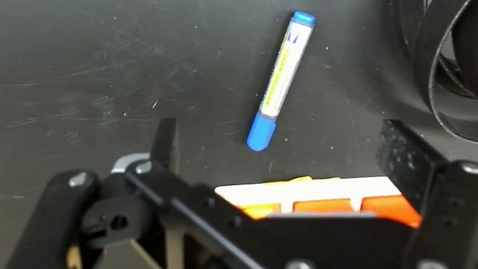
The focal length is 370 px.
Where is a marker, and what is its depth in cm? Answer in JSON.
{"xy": [302, 21], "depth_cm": 28.7}
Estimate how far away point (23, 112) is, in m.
0.338
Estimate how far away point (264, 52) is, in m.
0.317
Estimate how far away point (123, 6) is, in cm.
29.9
